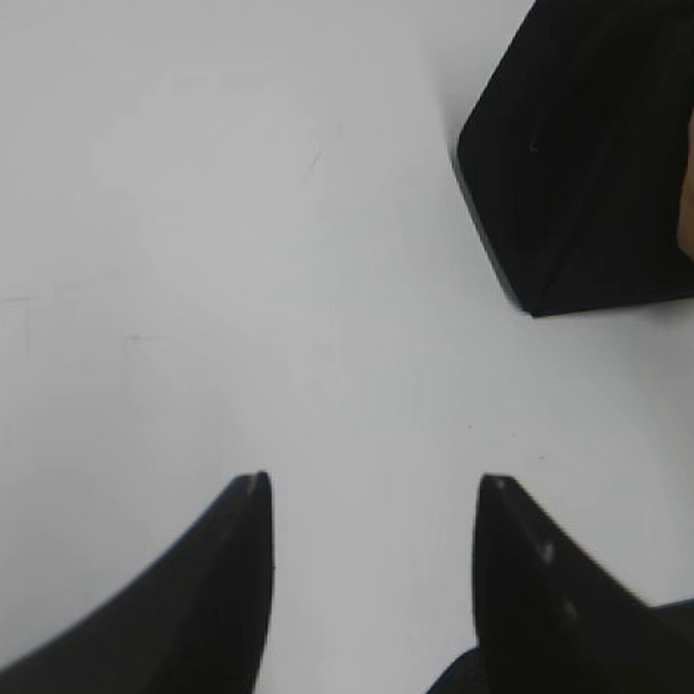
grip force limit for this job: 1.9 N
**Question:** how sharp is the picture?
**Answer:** a bit soft and blurry

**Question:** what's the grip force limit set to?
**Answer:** 1.9 N

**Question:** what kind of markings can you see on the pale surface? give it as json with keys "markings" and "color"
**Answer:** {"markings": "faint scuffs and a few small specks", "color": "dark or grey"}

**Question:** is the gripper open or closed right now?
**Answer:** it's open, with a wide gap between the two fingers.

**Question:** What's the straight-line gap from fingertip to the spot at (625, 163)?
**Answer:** 284 mm

